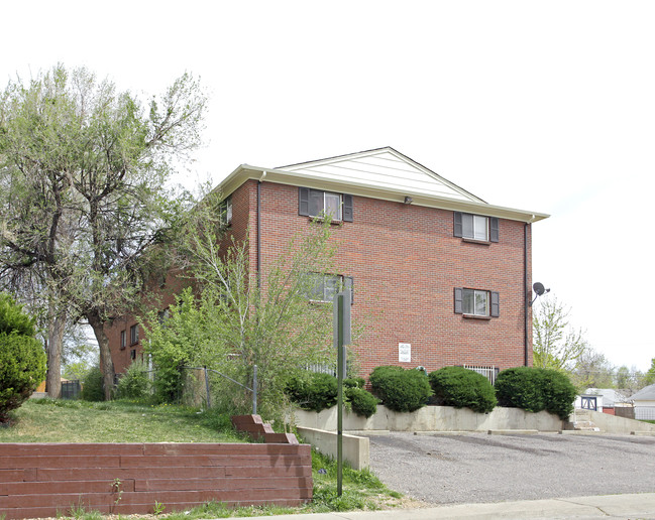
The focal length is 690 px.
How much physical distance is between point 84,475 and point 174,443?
1267 millimetres

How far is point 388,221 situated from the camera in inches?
939

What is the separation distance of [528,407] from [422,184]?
8.49 metres

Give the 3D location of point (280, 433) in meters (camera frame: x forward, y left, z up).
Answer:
(11.05, 0.75, -2.77)

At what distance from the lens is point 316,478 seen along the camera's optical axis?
453 inches

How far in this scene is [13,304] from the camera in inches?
512

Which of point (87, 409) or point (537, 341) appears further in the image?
point (537, 341)

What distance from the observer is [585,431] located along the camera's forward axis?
74.1 feet

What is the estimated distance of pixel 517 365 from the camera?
84.6 feet

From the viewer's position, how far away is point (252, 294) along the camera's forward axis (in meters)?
14.2

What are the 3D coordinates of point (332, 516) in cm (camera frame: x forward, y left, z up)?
(945, -7, -349)

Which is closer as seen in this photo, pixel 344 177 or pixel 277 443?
pixel 277 443

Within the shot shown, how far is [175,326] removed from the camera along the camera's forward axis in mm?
17469

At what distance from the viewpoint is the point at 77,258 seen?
20562mm

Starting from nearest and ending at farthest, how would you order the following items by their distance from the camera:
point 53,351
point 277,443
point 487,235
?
1. point 277,443
2. point 53,351
3. point 487,235

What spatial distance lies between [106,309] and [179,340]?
527 centimetres

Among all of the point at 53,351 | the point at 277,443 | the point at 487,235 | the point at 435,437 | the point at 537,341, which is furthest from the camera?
the point at 537,341

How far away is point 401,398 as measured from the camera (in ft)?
65.1

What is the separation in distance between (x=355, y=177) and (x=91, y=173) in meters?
8.54

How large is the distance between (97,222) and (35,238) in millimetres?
1944

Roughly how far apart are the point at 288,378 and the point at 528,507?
5.27 metres

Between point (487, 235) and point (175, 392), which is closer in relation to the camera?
point (175, 392)

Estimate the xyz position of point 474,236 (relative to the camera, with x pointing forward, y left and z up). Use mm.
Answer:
(25781, -5469, 880)
